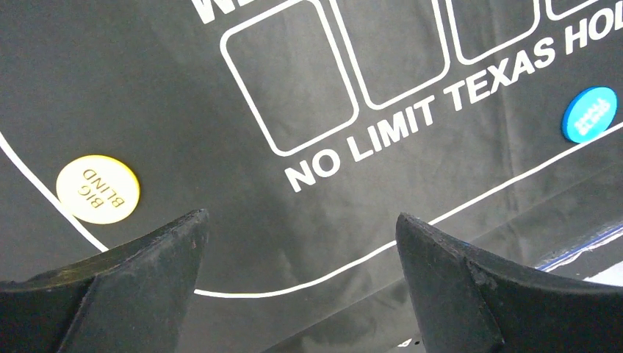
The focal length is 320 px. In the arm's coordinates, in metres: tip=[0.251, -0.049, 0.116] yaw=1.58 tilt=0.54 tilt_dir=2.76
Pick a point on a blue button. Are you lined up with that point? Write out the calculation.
Blue button: at (591, 110)
Going straight down, the gripper lands at: (273, 154)
Gap right in the picture ≈ 0.286 m
Gap up in the picture ≈ 0.026 m
Picture right, in the arm's axes = (cos(yaw), sin(yaw)) = (cos(1.58), sin(1.58)) = (-0.009, 1.000)
Picture up, in the arm's axes = (-sin(yaw), cos(yaw)) = (-1.000, -0.009)
Move = gap right * picture right + gap up * picture up = 0.286 * (-0.009, 1.000) + 0.026 * (-1.000, -0.009) = (-0.029, 0.286) m
Target = tip + move = (0.251, -0.049) + (-0.029, 0.286) = (0.222, 0.237) m
Length of the move = sqrt((-0.029)^2 + 0.286^2) = 0.287 m
Lined up (within 0.02 m)? 0.287 >= 0.02, so no
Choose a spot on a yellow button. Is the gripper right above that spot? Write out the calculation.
Yellow button: at (98, 187)
Going straight down, the gripper lands at: (273, 154)
Gap right in the picture ≈ -0.121 m
Gap up in the picture ≈ -0.014 m
Picture right, in the arm's axes = (cos(yaw), sin(yaw)) = (cos(1.58), sin(1.58)) = (-0.009, 1.000)
Picture up, in the arm's axes = (-sin(yaw), cos(yaw)) = (-1.000, -0.009)
Move = gap right * picture right + gap up * picture up = -0.121 * (-0.009, 1.000) + (-0.014) * (-1.000, -0.009) = (0.015, -0.121) m
Target = tip + move = (0.251, -0.049) + (0.015, -0.121) = (0.266, -0.170) m
Length of the move = sqrt(0.015^2 + (-0.121)^2) = 0.122 m
Lined up (within 0.02 m)? 0.122 >= 0.02, so no
